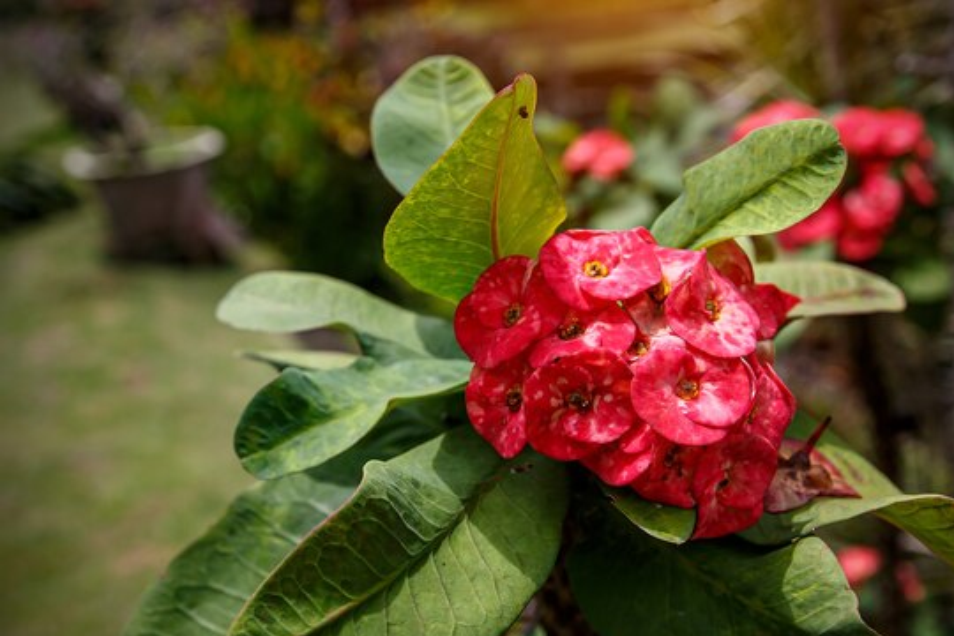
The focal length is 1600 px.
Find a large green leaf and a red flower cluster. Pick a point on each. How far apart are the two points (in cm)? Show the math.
Large green leaf: pixel (401, 573), depth ≈ 55.8 cm
Red flower cluster: pixel (635, 370), depth ≈ 57.1 cm
Gap in the image plane ≈ 10.8 cm
Depth gap = 57.1 - 55.8 = 1.3 cm
Distance = √(gap in the image plane² + depth gap²) = √(10.8² + 1.3²) = 10.9 cm
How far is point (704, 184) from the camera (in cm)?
62.4
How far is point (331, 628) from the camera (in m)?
0.545
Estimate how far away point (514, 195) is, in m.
0.592
